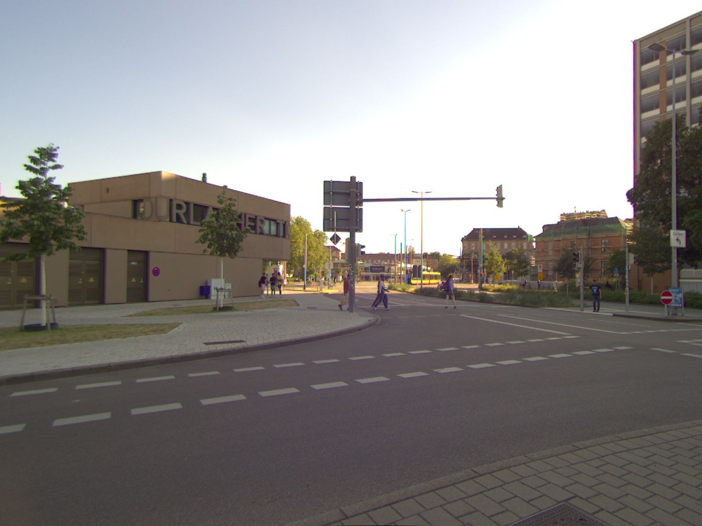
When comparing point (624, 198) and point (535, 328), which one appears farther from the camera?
point (624, 198)

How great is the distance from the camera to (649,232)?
3404cm

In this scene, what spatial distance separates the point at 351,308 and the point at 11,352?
13.0 metres

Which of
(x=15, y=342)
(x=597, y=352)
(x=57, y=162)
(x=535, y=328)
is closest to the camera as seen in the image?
(x=597, y=352)

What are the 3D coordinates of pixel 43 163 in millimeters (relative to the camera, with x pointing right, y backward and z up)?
(-9863, -14634, 3069)

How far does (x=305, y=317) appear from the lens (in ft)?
50.2

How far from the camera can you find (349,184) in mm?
20433

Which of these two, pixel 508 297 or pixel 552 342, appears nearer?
pixel 552 342

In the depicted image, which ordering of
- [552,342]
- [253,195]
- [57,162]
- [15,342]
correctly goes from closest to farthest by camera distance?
1. [552,342]
2. [15,342]
3. [57,162]
4. [253,195]

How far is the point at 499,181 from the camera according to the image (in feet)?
73.6

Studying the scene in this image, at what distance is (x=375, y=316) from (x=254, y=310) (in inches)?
217

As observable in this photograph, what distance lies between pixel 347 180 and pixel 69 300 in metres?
14.9

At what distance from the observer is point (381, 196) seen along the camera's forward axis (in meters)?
20.9

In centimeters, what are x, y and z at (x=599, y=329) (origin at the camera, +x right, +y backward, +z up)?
(702, -1178, -180)

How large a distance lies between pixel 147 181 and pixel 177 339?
19.7 m

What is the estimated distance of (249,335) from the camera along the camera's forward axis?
1047cm

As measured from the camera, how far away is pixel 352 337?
1061cm

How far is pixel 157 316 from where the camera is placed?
16646 millimetres

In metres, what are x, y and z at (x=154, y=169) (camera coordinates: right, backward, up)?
(-11.65, -26.65, 5.34)

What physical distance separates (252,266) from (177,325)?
20.2 m

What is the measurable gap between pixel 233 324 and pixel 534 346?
350 inches

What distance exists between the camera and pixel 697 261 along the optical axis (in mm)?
47425
